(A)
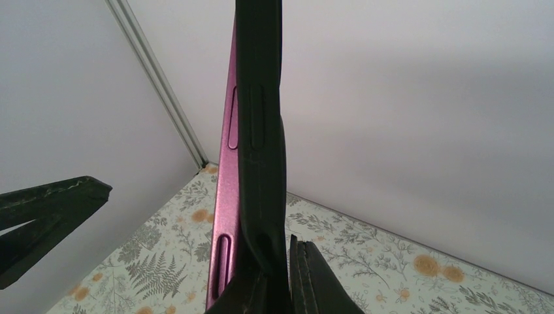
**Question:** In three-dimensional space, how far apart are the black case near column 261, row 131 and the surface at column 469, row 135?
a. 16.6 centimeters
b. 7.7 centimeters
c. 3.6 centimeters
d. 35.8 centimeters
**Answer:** d.

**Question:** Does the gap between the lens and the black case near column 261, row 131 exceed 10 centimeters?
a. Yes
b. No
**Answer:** b.

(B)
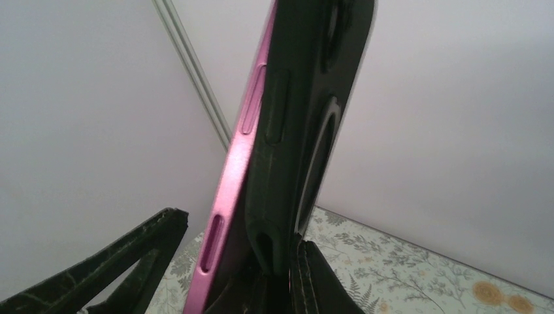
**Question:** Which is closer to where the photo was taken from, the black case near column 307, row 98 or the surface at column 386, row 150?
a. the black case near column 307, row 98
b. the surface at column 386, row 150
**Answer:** a.

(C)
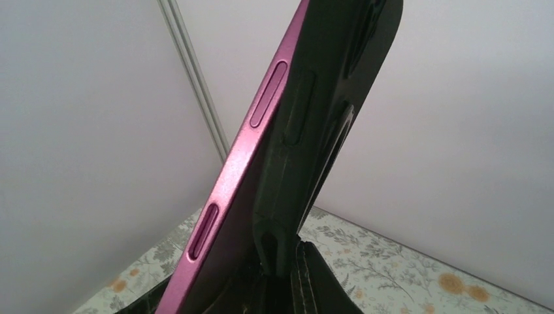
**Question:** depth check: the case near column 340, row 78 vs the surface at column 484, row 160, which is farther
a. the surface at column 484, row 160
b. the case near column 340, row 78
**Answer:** a.

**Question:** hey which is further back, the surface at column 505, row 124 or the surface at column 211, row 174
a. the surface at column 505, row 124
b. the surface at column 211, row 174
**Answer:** b.

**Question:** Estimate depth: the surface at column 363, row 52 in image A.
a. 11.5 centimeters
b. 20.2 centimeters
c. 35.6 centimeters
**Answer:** c.

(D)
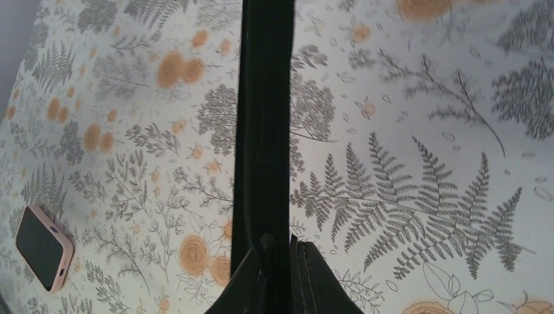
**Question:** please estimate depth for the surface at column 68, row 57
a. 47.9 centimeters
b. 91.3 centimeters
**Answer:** a.

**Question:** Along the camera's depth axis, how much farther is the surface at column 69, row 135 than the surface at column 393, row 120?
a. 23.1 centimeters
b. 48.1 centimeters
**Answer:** a.

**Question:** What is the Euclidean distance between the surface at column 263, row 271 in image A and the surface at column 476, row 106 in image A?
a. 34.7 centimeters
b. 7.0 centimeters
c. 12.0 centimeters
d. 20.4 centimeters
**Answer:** a.

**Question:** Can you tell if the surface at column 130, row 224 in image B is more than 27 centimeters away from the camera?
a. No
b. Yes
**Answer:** b.

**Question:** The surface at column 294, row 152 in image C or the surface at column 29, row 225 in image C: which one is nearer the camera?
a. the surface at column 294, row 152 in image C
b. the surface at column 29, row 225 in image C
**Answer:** a.

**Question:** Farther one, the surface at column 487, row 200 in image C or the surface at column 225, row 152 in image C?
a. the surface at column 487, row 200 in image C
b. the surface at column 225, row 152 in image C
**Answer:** b.

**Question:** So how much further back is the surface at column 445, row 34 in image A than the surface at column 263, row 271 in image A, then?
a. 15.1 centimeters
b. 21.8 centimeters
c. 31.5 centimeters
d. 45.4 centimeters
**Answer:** b.

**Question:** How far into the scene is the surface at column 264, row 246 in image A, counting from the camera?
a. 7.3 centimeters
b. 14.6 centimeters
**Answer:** a.

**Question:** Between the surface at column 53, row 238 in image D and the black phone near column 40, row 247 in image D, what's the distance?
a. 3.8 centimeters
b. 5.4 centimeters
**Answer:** a.

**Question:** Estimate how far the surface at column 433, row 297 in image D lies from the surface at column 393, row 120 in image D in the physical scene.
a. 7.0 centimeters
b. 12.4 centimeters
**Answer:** b.

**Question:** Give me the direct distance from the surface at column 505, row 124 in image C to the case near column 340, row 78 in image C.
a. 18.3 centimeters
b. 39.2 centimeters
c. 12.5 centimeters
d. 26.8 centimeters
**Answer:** b.

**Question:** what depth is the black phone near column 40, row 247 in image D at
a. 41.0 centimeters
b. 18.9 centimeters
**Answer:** a.

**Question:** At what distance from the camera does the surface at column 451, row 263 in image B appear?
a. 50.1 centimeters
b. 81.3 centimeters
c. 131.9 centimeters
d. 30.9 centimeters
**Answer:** a.

